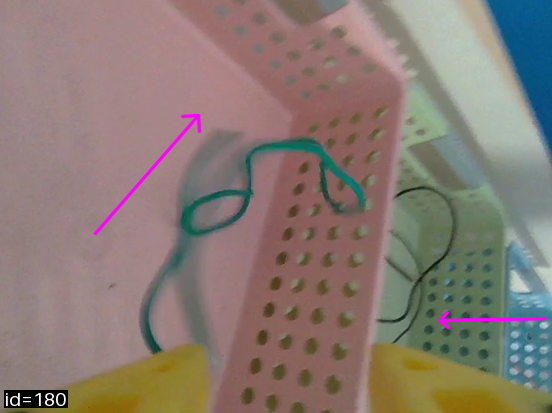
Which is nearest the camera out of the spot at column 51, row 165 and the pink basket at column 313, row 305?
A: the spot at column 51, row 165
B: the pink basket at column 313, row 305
A: the spot at column 51, row 165

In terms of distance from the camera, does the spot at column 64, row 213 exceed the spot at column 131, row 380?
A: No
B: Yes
B: Yes

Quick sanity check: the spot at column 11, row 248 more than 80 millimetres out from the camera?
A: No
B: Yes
B: Yes

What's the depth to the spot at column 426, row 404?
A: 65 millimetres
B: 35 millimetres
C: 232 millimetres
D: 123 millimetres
A: 65 millimetres

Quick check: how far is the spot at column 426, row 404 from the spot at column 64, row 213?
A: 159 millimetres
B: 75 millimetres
A: 159 millimetres

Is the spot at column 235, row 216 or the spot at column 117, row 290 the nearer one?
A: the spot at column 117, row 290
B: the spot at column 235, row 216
A: the spot at column 117, row 290

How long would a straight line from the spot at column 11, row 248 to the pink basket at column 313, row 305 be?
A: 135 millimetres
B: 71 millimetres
A: 135 millimetres

